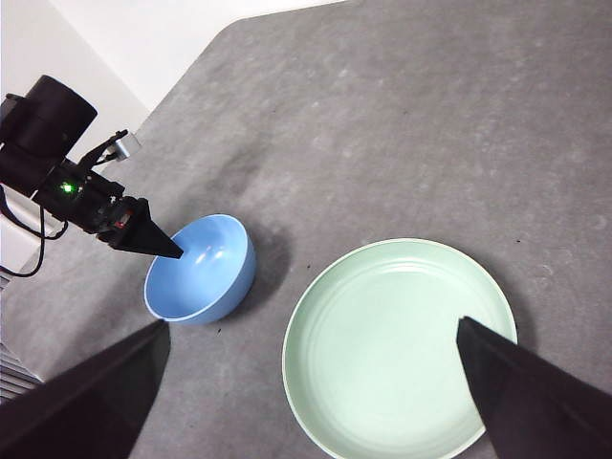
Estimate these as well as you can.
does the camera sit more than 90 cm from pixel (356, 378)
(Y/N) N.
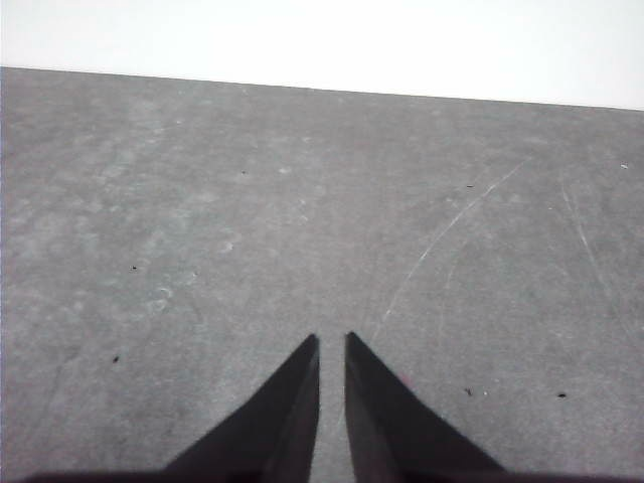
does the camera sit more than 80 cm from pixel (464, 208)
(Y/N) N.
